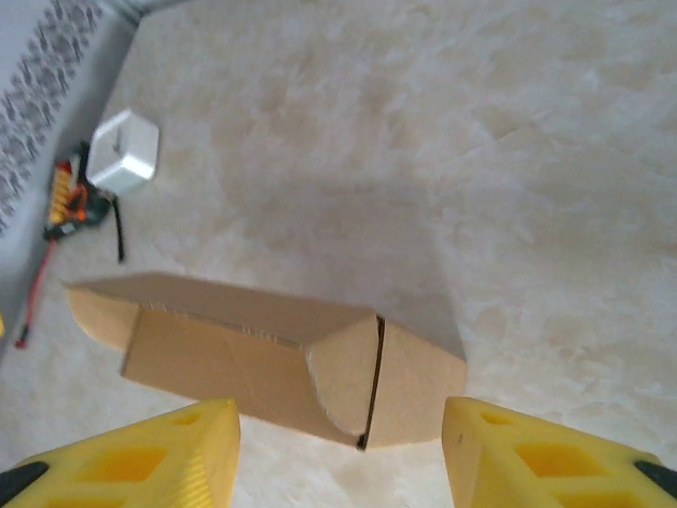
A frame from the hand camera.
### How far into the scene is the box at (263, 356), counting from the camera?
It's about 18.7 centimetres away.

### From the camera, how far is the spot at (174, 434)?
Approximately 7.2 centimetres.

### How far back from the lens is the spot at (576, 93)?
31.6 centimetres or so.

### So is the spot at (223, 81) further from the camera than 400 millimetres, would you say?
Yes

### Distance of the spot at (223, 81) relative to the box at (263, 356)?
Estimated: 45.0 centimetres.

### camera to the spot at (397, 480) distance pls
I'd say 28.8 centimetres.

